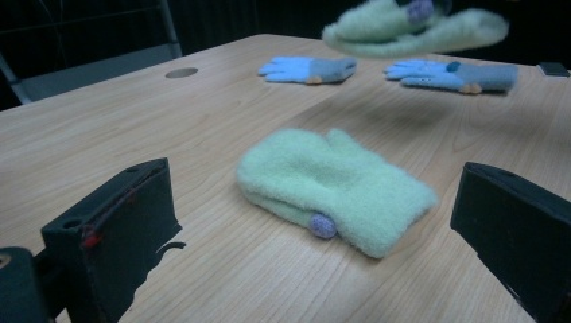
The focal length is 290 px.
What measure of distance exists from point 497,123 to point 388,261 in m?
0.187

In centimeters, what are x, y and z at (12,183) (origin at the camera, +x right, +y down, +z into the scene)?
(-22.1, 1.8, 23.6)

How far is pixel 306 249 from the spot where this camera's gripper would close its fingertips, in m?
0.062

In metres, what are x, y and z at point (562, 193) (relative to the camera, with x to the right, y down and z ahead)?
(0.170, 0.019, 0.178)

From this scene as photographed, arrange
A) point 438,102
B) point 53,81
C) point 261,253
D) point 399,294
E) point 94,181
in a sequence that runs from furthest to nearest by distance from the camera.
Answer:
1. point 53,81
2. point 438,102
3. point 94,181
4. point 261,253
5. point 399,294

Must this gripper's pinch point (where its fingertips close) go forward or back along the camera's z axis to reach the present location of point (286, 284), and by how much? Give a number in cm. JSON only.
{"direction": "forward", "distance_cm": 3.0}

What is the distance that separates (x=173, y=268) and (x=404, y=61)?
0.366m

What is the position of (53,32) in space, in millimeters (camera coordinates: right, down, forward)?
(-1062, -590, 1326)

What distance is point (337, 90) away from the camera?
340mm

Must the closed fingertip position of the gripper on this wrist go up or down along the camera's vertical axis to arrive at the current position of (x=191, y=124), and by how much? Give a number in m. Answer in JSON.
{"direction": "up", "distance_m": 0.046}

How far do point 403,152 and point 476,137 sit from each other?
0.065 m

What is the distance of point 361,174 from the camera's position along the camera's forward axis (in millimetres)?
176

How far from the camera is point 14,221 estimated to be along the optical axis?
0.197 m

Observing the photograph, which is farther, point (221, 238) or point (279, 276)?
point (221, 238)

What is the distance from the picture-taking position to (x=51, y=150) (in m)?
0.278

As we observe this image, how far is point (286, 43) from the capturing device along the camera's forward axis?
546 millimetres

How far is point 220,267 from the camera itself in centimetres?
15.4

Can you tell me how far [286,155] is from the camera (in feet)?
0.622

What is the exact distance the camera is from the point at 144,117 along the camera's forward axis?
323 millimetres

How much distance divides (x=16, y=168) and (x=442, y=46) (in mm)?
358

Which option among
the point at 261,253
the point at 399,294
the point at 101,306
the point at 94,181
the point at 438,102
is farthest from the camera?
the point at 438,102

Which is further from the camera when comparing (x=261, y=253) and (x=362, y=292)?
(x=261, y=253)

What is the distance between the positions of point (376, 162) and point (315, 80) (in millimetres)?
195

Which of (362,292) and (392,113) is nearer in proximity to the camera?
(362,292)

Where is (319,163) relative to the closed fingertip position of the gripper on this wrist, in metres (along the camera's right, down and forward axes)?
(0.012, -0.006, 0.071)

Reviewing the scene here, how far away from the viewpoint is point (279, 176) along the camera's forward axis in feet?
0.591

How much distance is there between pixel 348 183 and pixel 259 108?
0.574 feet
